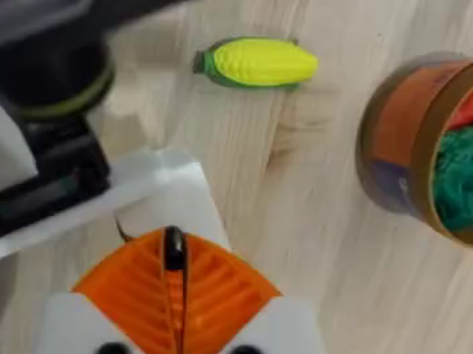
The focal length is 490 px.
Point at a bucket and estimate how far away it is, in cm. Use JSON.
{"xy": [391, 138], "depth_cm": 36.5}
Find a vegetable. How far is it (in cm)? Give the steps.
Location: (260, 62)
Endpoints: (194, 62), (317, 62)
Span in the image = 317 - 194 = 123 px
True span ≈ 8.9 cm
Depth = focal length · true span / span in the image = 490 · 8.9 / 123 = 35.5 cm
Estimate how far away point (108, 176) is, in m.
0.182
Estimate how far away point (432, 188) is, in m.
0.327
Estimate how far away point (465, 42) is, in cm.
40.6
